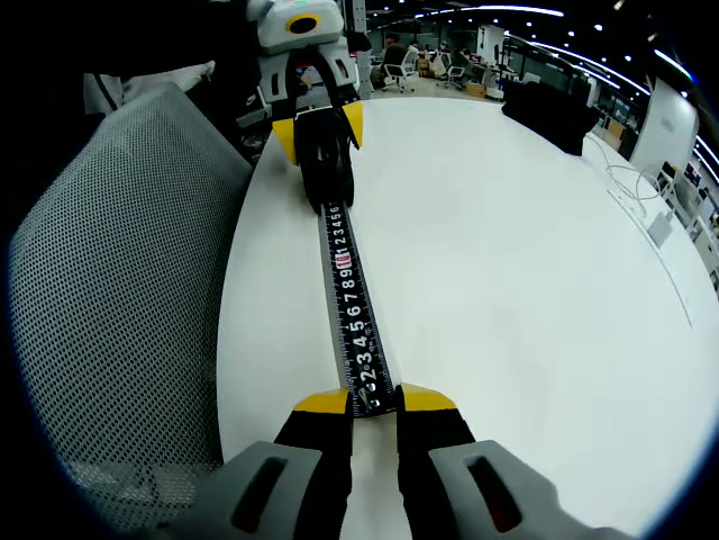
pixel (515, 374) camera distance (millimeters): 121
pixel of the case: (327, 169)
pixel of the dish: not in this picture
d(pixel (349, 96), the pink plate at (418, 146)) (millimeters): can't see any pink plate
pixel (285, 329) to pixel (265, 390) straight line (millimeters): 44
